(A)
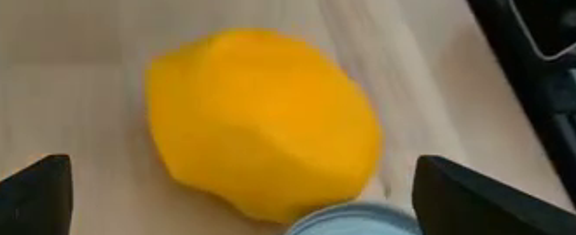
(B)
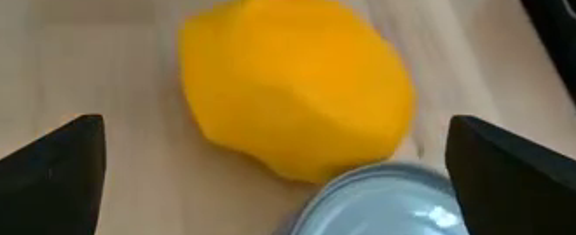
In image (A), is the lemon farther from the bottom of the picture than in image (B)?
No
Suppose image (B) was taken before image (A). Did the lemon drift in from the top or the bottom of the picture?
The top
